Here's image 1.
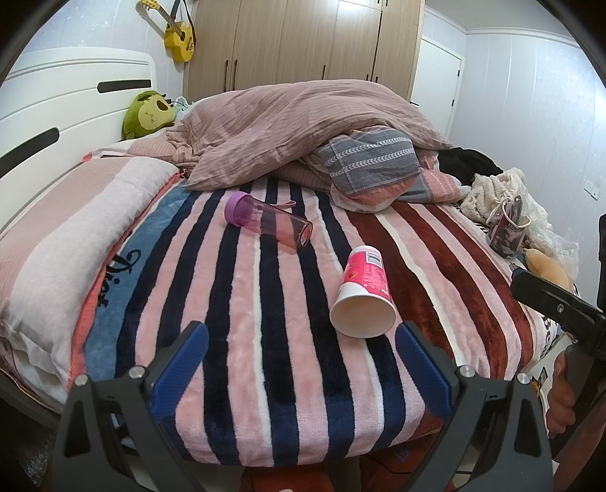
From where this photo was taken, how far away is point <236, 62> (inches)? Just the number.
56.0
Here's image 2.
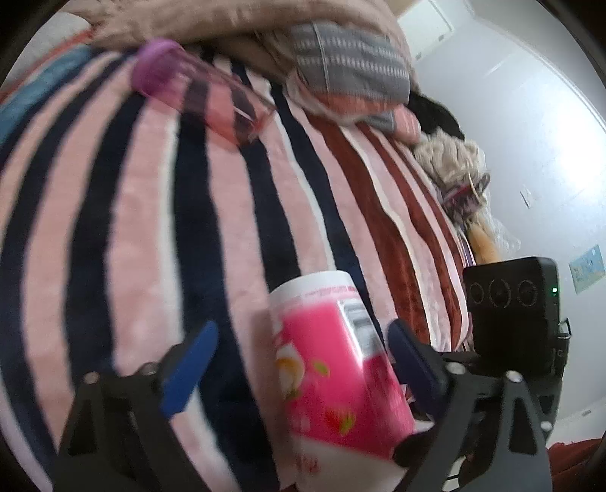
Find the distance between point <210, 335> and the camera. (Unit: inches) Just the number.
3.9
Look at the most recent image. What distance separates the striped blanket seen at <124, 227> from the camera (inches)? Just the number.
4.5
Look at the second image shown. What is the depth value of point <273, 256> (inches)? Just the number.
6.9
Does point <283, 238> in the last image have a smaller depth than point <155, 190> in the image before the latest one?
Yes.
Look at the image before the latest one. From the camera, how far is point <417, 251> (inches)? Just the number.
17.6
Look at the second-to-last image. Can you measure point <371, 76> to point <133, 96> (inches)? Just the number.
74.8
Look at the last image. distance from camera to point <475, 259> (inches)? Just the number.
22.9
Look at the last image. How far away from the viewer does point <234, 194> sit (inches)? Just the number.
6.9
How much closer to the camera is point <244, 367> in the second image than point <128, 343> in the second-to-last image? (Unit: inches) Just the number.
3.9
